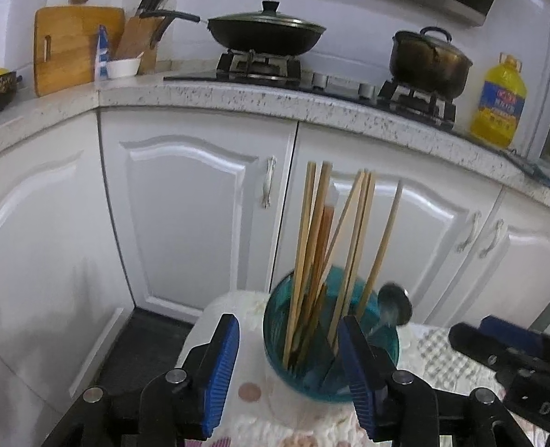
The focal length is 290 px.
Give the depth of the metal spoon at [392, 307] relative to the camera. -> 22.0 centimetres.
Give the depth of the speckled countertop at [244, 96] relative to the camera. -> 45.8 centimetres.
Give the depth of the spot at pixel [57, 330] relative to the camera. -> 49.0 centimetres.
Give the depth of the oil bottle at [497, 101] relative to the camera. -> 68.3 centimetres.
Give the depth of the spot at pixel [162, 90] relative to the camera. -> 46.9 centimetres.
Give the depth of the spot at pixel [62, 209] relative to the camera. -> 49.1 centimetres.
